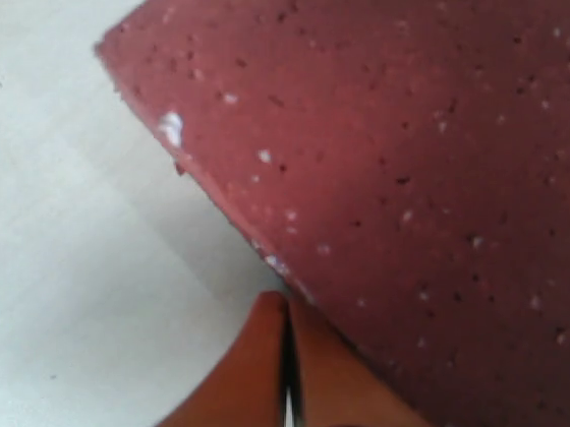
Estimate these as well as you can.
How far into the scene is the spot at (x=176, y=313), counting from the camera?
About 0.13 metres from the camera.
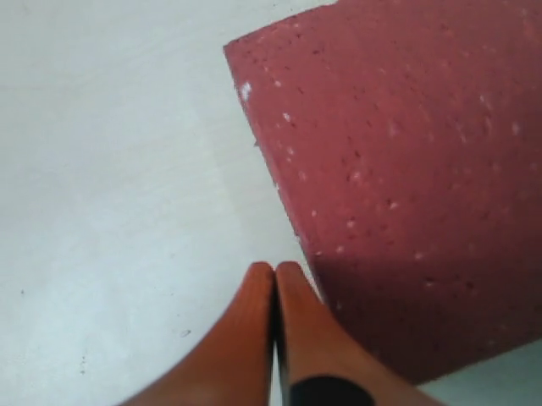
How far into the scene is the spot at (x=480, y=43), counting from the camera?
About 0.11 metres from the camera.
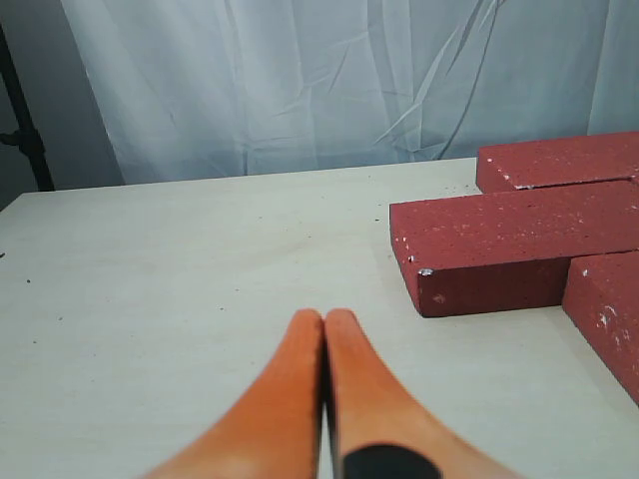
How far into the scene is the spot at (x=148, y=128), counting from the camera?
About 0.71 metres from the camera.
